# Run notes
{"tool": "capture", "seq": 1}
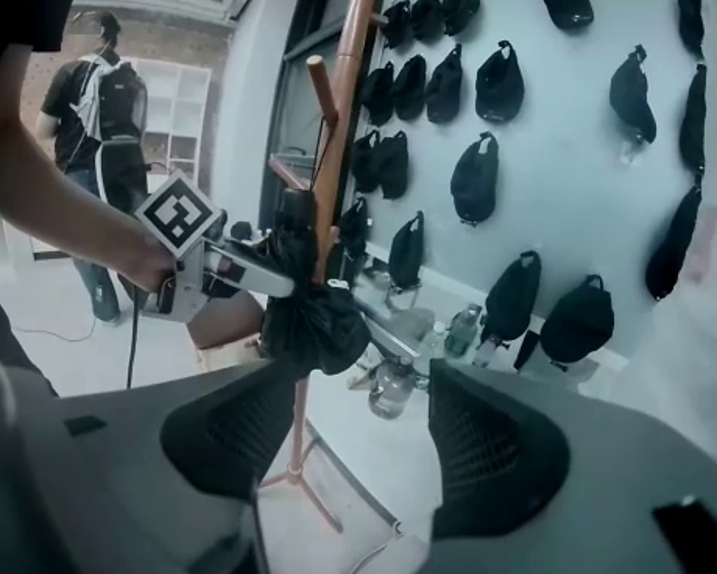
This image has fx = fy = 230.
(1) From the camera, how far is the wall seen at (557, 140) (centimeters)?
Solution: 43.4
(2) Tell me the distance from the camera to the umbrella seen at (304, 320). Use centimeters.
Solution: 30.7
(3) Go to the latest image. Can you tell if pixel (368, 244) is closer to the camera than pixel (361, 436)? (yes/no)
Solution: No
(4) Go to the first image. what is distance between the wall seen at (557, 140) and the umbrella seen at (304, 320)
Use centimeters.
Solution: 73.8
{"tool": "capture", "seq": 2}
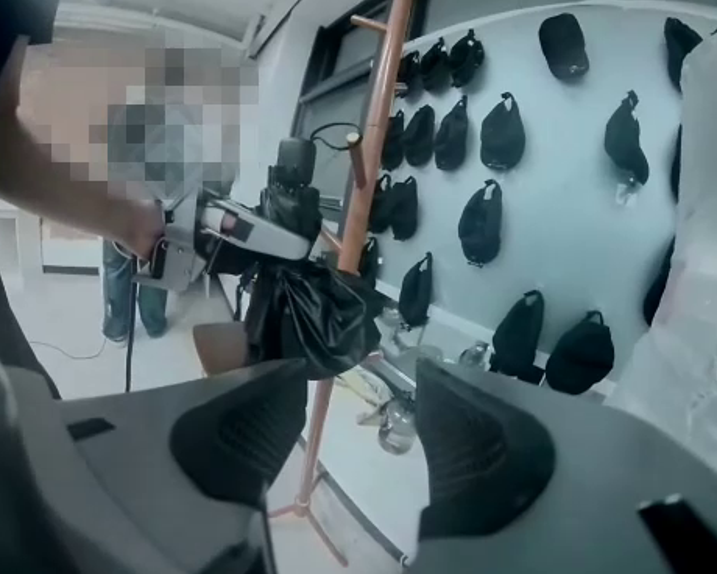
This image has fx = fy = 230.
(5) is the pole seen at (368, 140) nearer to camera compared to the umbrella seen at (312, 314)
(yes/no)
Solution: No
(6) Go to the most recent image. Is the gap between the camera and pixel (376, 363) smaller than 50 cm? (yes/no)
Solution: No
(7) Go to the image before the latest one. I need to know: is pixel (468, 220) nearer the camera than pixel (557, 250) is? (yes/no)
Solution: No
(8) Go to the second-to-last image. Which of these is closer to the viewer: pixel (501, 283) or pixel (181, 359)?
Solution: pixel (501, 283)
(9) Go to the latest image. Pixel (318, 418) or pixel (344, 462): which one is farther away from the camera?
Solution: pixel (344, 462)
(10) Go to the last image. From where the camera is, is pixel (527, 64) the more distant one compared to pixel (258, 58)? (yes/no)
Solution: No
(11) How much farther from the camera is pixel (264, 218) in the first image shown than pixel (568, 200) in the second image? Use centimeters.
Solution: 125.8
